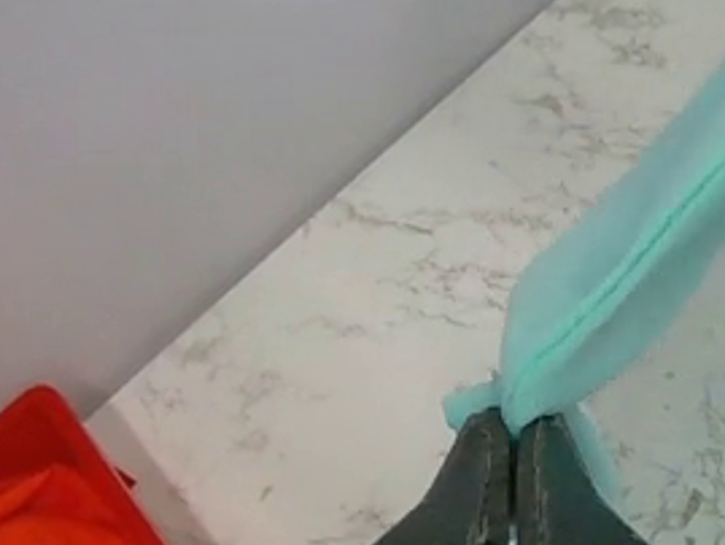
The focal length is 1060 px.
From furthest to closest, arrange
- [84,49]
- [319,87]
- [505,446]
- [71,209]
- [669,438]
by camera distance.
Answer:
[319,87] → [71,209] → [84,49] → [669,438] → [505,446]

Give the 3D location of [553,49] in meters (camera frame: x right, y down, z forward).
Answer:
(0.161, -0.187, 0.882)

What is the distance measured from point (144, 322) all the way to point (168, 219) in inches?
3.49

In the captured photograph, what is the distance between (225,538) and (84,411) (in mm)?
183

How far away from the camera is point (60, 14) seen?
0.688m

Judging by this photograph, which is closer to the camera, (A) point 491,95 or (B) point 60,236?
(B) point 60,236

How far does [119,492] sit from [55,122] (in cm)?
24.2

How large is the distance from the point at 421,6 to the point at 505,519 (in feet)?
2.546

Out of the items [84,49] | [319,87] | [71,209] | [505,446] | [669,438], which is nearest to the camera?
[505,446]

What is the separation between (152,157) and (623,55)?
0.377 meters

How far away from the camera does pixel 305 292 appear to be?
839 mm

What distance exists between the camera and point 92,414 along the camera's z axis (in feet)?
2.816

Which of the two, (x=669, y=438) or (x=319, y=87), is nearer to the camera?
(x=669, y=438)

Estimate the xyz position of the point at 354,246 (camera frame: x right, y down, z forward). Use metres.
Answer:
(-0.004, -0.020, 0.846)

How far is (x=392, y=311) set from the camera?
0.794 m

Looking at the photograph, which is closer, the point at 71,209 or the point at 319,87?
the point at 71,209

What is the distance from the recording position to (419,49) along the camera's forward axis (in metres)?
0.862

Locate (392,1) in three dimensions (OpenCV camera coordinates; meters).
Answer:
(0.024, -0.208, 0.822)

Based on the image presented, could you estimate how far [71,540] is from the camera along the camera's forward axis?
73.1 cm

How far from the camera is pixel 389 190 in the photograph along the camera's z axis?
864 millimetres

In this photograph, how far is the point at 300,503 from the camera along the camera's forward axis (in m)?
0.733

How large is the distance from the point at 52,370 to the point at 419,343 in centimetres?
27.6

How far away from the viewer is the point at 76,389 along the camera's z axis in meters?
0.846
